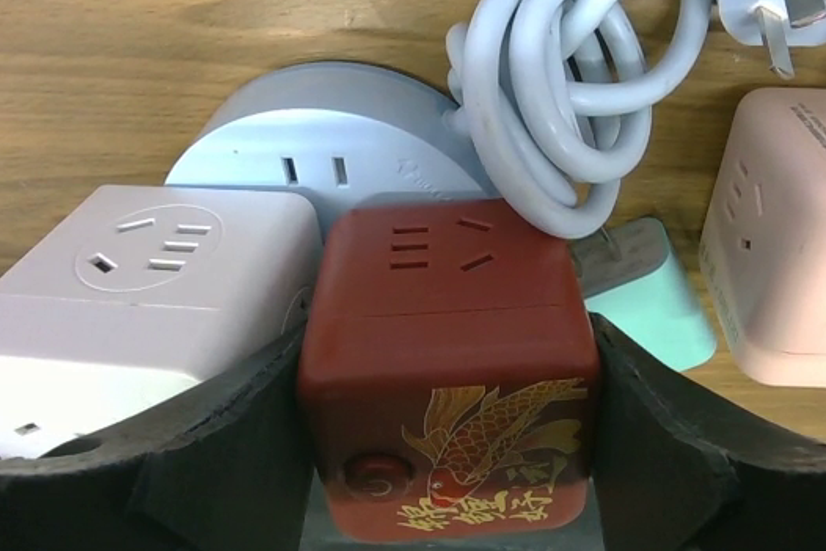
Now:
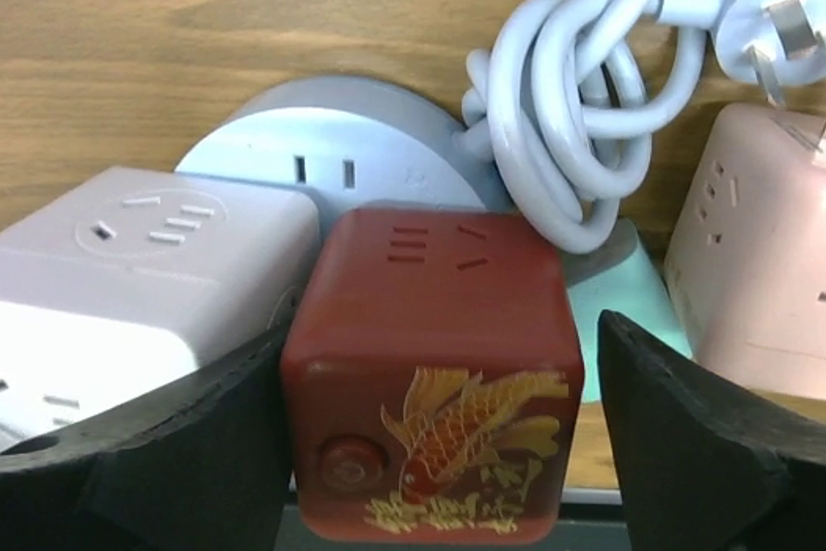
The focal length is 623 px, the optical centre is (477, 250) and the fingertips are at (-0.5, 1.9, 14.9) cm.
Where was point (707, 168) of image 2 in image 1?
[731, 163]
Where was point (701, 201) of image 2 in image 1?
[728, 198]
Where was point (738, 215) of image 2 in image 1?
[766, 227]
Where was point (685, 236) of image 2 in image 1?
[716, 230]
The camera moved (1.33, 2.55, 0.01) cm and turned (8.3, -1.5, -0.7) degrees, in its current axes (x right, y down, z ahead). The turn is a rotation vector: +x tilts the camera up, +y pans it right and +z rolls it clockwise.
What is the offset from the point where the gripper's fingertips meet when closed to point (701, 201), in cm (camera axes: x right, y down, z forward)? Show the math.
Same point in image 1: (728, 198)
Lens distortion: small
With the camera's turn undone = (728, 198) rotated by (-8.3, 1.5, 0.7) degrees = (747, 292)
Shift in y = 292 - 201 = 91 px
Pixels from centre = 292 - 250 = 42 px
Depth = (focal length * move down - pixels from centre * move ahead) / shift = (623 * 2.55 - 42 * 0.01) / 91 = (1588.65 - 0.42) / 91 = 1588.23 / 91 = 17.5 cm
Right of the camera = (x - centre x) * depth / focal length = (701 - 477) * 17.5 / 623 = 6.3 cm
Down from the camera = (y - centre y) * depth / focal length = (201 - 250) * 17.5 / 623 = -1.4 cm
From the fingertips = (right, down, depth) - fingertips = (6.3, -1.4, 17.5) - (-0.5, 1.9, 14.9) = (6.8, -3.3, 2.6) cm
Between the fingers? no
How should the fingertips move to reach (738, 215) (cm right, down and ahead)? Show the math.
Same point in image 1: (766, 227)
Lens distortion: small
With the camera's turn undone = (766, 227) rotated by (-8.3, 1.5, 0.7) degrees = (787, 322)
Shift in y = 322 - 215 = 107 px
Pixels from centre = 322 - 250 = 72 px
Depth = (focal length * move down - pixels from centre * move ahead) / shift = (623 * 2.55 - 72 * 0.01) / 107 = (1588.65 - 0.72) / 107 = 1587.93 / 107 = 14.8 cm
Right of the camera = (x - centre x) * depth / focal length = (738 - 477) * 14.8 / 623 = 6.2 cm
Down from the camera = (y - centre y) * depth / focal length = (215 - 250) * 14.8 / 623 = -0.8 cm
From the fingertips = (right, down, depth) - fingertips = (6.2, -0.8, 14.8) - (-0.5, 1.9, 14.9) = (6.7, -2.7, -0.1) cm
Between the fingers? no
